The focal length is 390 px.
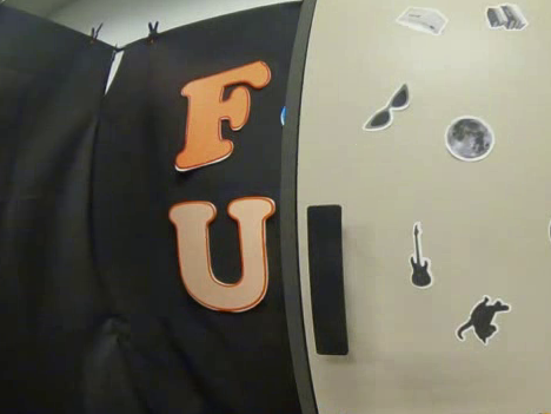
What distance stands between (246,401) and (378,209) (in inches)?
34.32

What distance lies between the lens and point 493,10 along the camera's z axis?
316 millimetres

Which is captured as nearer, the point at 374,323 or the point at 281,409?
the point at 374,323

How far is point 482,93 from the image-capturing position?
311mm

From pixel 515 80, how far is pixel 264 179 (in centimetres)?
69.4

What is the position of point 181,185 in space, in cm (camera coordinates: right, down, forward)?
(-26.3, -7.1, 104.7)

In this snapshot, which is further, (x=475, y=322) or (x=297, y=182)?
(x=297, y=182)

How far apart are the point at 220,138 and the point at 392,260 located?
2.556 feet

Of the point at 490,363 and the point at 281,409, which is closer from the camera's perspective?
the point at 490,363

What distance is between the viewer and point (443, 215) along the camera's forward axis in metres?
0.313

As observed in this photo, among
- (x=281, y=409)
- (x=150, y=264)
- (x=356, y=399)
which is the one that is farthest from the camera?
(x=150, y=264)

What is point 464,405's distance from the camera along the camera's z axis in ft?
0.948

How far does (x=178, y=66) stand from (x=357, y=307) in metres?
1.077

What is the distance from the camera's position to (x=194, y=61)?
1.101 meters

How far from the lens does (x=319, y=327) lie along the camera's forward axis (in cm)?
31.9

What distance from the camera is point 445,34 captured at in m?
0.330

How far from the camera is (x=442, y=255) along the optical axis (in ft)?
1.016

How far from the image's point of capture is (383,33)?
352 millimetres

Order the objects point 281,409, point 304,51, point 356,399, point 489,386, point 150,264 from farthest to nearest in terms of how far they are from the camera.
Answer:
point 150,264 > point 281,409 > point 304,51 > point 356,399 > point 489,386

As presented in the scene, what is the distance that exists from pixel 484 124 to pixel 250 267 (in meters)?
0.729

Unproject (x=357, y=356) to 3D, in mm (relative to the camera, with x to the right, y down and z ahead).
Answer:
(69, 158, 328)

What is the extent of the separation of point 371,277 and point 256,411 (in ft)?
2.734

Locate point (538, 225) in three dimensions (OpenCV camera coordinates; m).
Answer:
(0.227, 0.014, 0.280)
